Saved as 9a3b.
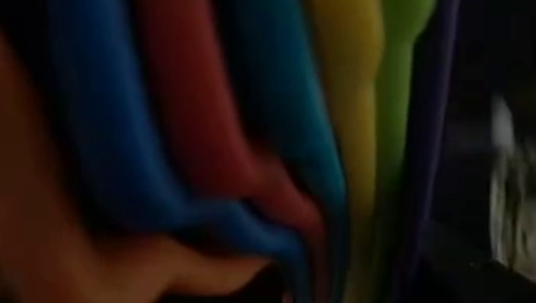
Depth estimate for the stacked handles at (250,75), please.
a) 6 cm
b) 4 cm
a) 6 cm
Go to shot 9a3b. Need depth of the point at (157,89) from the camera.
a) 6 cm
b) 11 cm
a) 6 cm
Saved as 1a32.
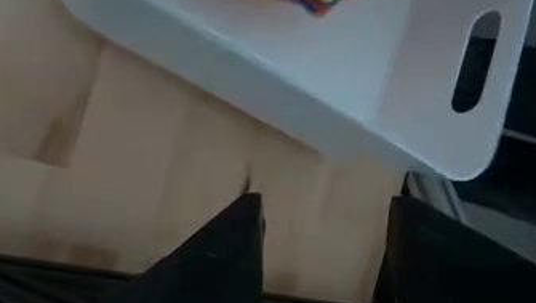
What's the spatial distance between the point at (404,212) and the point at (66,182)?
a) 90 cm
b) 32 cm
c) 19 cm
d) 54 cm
c) 19 cm
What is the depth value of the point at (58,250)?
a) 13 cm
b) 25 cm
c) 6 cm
b) 25 cm
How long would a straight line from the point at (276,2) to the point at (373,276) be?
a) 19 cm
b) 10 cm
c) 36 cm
a) 19 cm
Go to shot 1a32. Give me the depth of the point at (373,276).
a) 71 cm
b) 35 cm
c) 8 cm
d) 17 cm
b) 35 cm
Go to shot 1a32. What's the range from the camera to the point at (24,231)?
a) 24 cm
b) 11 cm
a) 24 cm
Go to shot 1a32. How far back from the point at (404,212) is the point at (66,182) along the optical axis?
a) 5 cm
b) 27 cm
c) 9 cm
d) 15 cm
d) 15 cm
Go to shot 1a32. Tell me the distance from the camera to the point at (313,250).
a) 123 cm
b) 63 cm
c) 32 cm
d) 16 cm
c) 32 cm
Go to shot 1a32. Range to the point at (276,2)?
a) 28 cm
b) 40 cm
a) 28 cm
